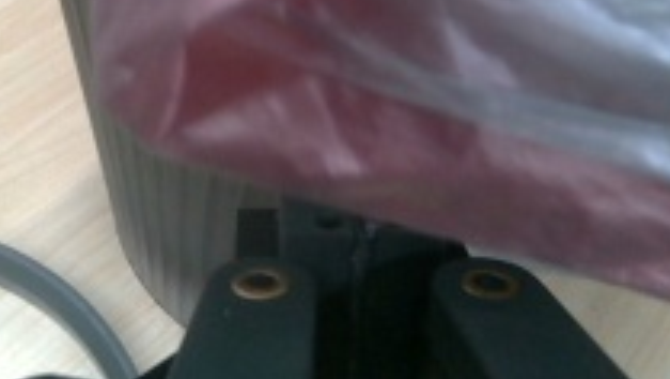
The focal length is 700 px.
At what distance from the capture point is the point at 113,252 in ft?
1.095

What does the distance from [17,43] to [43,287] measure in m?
0.150

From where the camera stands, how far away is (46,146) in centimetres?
34.9

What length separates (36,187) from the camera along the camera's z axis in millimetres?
338

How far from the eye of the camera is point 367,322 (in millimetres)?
85

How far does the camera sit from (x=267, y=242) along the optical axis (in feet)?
0.306

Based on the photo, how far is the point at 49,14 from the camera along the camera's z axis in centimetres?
38.7

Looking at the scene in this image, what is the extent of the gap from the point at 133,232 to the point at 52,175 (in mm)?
88

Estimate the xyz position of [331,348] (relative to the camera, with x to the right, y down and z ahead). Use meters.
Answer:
(-0.001, 0.019, 0.085)

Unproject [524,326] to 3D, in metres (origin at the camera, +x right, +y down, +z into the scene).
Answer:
(0.018, 0.013, 0.070)

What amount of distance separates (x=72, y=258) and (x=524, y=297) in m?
0.292

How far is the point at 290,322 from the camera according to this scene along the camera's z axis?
0.069 m

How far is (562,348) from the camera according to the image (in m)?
0.067

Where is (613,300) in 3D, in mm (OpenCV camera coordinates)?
(146, 57, 390)

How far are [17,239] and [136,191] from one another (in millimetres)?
117

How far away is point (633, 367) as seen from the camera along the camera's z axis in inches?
14.79
